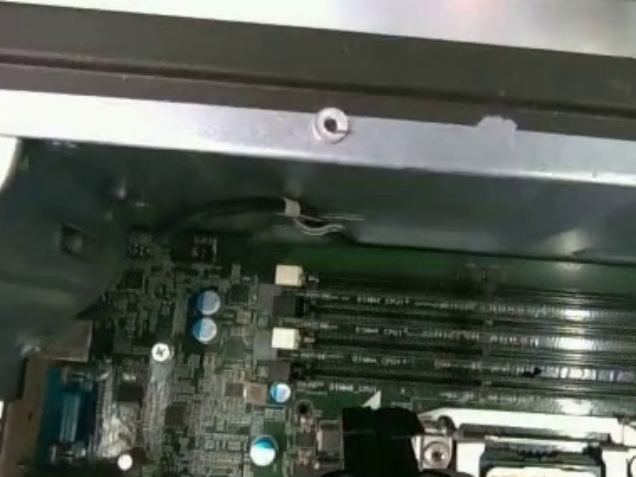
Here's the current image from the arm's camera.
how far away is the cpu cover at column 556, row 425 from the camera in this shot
23 centimeters.
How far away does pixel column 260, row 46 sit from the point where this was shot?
9 centimeters.
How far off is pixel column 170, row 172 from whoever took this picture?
16 centimeters.
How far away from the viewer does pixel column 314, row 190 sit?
17 centimeters.
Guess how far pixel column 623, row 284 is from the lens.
24 centimeters.
